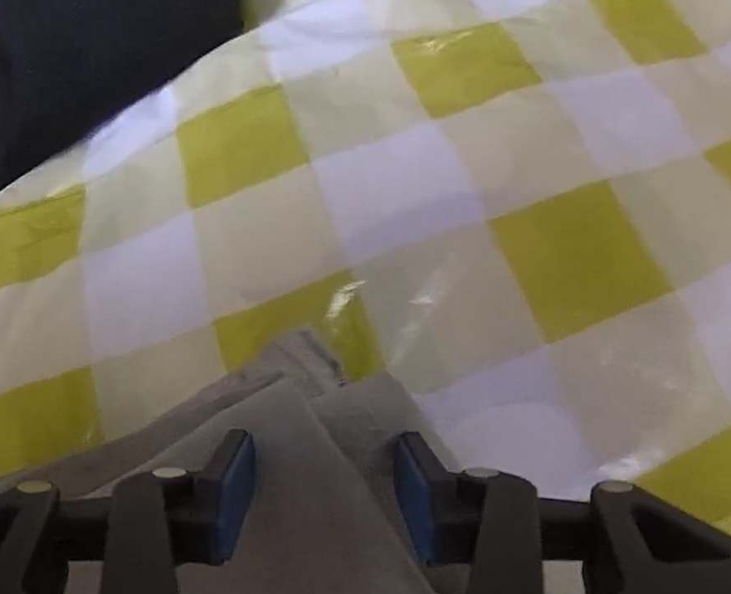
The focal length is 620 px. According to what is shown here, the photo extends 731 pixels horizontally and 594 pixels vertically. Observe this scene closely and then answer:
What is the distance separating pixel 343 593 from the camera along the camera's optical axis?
13.1cm

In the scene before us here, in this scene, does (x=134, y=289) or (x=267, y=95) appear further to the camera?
(x=267, y=95)

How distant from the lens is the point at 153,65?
30.6cm

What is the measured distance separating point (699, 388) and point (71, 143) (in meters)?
0.327

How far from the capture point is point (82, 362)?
0.237 meters

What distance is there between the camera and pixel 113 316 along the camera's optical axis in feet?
0.806

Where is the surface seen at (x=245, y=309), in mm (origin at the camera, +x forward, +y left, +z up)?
(237, 47, -5)

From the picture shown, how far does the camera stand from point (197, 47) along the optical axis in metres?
0.310

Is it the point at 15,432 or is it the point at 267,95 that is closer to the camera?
the point at 15,432

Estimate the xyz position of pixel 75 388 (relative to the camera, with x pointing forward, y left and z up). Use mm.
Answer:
(232, 118, -38)

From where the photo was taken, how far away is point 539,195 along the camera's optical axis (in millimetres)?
243

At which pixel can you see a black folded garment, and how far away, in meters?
(39,41), 0.297 meters

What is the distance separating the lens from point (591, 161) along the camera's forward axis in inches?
9.78

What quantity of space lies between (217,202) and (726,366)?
21.9 cm

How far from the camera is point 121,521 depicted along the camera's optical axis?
0.244ft

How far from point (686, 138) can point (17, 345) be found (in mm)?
318

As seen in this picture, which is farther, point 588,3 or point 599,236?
point 588,3

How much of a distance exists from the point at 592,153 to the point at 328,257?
0.402 feet
